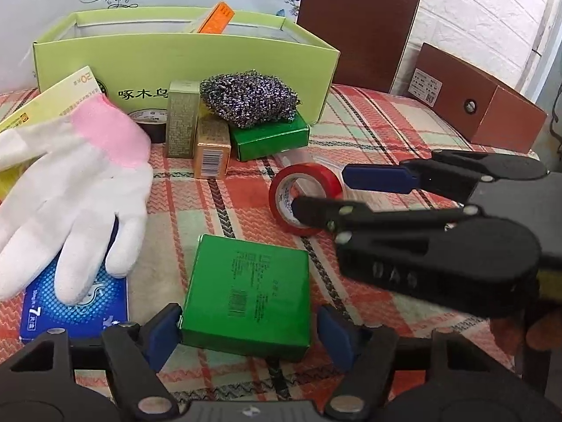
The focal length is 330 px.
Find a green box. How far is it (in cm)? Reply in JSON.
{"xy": [248, 301], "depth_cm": 14.3}
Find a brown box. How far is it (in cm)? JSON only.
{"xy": [472, 101], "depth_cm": 38.8}
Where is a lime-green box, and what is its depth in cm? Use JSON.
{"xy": [136, 49], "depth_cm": 22.2}
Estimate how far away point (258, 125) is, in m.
0.256
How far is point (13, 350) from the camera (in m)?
0.124
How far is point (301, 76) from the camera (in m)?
0.280
